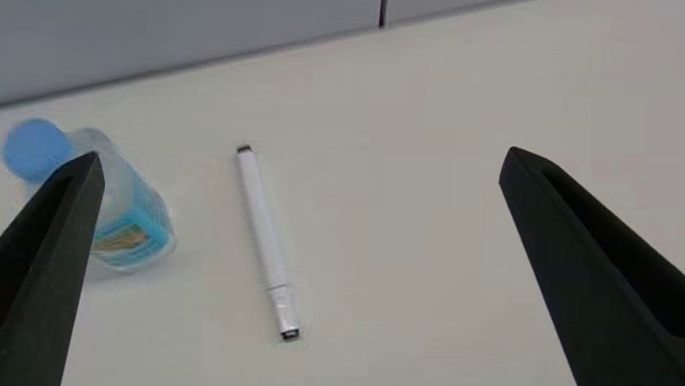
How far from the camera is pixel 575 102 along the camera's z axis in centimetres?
47.1

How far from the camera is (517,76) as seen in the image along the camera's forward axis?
481mm

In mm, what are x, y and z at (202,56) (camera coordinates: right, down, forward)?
(-126, -122, 489)

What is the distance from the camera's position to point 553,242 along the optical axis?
0.359 feet

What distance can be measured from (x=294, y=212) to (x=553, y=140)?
0.683 ft

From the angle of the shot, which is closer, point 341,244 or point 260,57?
point 341,244

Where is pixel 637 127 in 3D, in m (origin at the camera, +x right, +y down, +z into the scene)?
(0.224, -0.050, 0.462)

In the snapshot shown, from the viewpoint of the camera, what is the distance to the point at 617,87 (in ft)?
1.561

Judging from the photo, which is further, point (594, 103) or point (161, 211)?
point (594, 103)

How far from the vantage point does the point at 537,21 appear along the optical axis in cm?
50.0

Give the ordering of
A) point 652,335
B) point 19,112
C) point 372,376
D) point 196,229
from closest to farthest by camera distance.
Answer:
point 652,335, point 372,376, point 196,229, point 19,112

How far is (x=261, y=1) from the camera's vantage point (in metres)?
0.446

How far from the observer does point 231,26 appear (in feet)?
1.521

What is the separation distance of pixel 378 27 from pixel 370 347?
27.5cm

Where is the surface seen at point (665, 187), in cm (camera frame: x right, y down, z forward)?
(23.4, -0.4, 44.4)

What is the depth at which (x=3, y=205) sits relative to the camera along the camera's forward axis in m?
0.444

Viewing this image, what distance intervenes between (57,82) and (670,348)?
1.665ft

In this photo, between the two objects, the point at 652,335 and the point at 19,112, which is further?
the point at 19,112

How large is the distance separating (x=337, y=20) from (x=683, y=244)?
311 millimetres

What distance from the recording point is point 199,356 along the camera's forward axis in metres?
0.399

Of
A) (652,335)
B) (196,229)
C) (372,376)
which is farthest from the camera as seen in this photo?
(196,229)

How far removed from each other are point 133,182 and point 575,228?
27.9 cm
